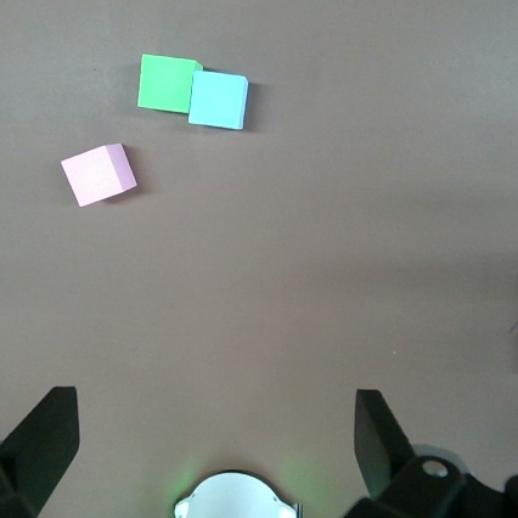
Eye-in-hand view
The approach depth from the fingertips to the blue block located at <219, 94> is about 39.2 centimetres.
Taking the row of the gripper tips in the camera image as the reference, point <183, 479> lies below it.
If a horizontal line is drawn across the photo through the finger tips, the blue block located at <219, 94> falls above it.
